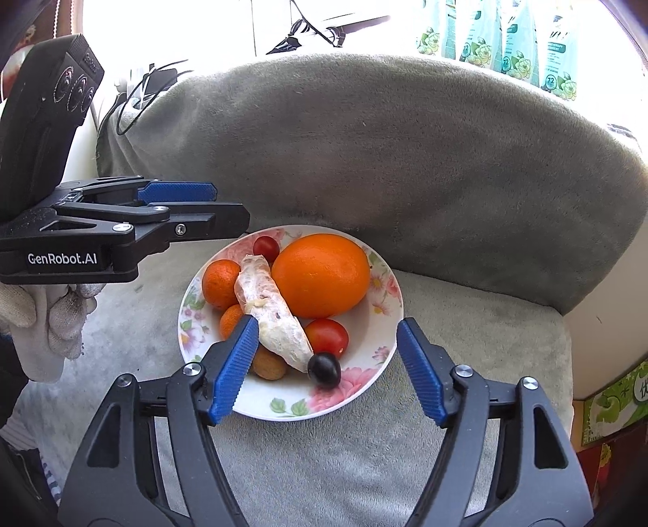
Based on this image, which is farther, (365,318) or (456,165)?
(365,318)

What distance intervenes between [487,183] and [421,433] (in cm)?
18.1

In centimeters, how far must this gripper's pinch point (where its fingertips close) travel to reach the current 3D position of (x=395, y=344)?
5.5

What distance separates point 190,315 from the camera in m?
0.179

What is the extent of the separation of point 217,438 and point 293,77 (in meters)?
0.269

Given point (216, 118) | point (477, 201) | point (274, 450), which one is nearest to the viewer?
point (274, 450)

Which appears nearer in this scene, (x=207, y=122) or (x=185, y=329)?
(x=185, y=329)

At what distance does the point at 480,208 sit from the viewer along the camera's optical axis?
160 millimetres

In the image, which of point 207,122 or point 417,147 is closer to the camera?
point 417,147

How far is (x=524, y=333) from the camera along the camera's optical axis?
170 millimetres

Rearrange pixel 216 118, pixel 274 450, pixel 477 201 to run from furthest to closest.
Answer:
pixel 216 118 → pixel 477 201 → pixel 274 450

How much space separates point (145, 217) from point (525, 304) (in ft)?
0.993

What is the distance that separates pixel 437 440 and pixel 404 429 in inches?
1.06

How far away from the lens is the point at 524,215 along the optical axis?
143mm

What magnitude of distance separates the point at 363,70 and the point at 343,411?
0.760 feet

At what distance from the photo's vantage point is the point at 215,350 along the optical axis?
0.083 meters

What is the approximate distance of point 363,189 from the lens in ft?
0.647

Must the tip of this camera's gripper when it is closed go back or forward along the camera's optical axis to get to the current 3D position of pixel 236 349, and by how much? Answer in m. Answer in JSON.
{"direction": "back", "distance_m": 0.043}

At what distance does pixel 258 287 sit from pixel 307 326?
4.4cm

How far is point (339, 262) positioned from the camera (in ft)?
0.547

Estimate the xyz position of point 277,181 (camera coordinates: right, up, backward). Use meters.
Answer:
(-0.045, 0.071, -0.226)

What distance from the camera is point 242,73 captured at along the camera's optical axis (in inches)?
6.31

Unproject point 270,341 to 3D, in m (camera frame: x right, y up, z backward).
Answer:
(-0.034, -0.052, -0.145)

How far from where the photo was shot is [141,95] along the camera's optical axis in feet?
0.753

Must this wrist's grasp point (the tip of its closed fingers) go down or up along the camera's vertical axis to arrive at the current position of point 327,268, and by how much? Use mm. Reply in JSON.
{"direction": "up", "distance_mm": 29}

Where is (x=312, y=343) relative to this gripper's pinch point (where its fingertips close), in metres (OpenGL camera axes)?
(-0.010, -0.022, -0.032)

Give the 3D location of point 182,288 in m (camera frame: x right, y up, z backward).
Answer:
(-0.153, -0.034, -0.234)
